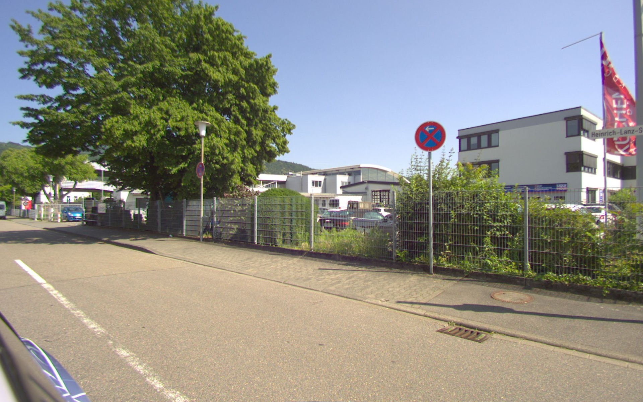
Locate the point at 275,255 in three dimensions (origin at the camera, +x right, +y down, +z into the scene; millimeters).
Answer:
(-1182, 1556, 9644)

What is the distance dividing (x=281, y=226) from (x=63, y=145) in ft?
39.6

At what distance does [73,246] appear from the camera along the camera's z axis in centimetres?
1333

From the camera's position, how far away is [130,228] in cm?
1965

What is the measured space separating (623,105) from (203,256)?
50.9 ft

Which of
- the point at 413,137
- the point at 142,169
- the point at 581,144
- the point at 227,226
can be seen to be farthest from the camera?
the point at 581,144

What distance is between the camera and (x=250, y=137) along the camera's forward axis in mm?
17161

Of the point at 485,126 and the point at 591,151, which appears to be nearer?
the point at 591,151

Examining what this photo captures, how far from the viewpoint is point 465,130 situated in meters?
42.2

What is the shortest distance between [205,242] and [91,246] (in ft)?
16.7

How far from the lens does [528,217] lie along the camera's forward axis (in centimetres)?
634

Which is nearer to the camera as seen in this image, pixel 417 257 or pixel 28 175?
pixel 417 257

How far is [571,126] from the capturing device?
1455 inches

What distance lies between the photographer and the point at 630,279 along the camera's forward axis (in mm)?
5672

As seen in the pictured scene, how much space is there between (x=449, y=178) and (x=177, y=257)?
7965 mm

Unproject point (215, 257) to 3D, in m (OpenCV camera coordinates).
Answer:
(-2.98, 1.65, 9.90)

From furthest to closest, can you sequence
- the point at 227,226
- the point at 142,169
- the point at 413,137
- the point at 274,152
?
the point at 274,152 > the point at 142,169 > the point at 227,226 > the point at 413,137

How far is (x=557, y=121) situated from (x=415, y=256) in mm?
36007

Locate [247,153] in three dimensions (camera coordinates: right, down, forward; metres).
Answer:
(-3.35, -2.17, 16.19)

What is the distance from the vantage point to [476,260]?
6.67m

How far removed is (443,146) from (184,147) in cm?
1180

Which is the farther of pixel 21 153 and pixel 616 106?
pixel 21 153

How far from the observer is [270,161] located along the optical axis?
2066 cm
